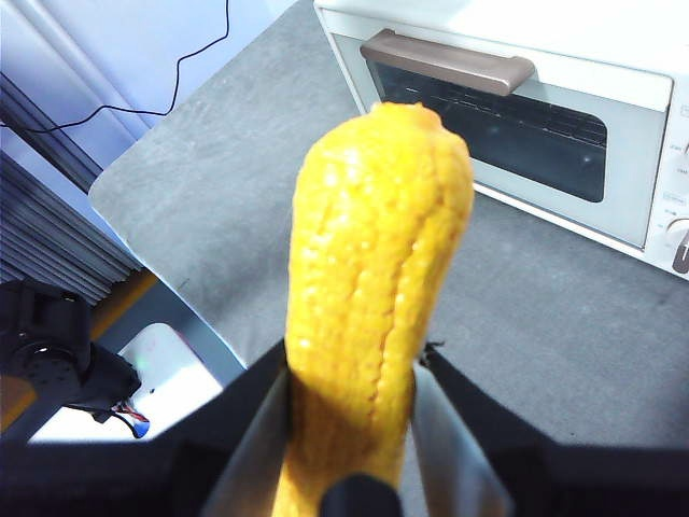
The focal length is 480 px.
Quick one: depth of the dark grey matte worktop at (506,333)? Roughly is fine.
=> 0.41 metres
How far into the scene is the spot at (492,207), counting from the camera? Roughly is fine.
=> 0.49 metres
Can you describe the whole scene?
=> A yellow, elongated object is held up close to the camera over a grey tabletop. A white toaster oven with a brownish handle and a dark glass door stands at the upper right. To the left, beyond the table's edge, are a black device with coloured wires, a thin black cable and some pale, ridged material.
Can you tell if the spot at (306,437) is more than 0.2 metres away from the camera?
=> nope
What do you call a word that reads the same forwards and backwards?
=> A palindrome
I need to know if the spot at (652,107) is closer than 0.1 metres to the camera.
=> nope
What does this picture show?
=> A gripper holds a yellow, bumpy, elongated object above a grey surface, with a white toaster oven behind it.
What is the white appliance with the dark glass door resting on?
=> A grey tabletop
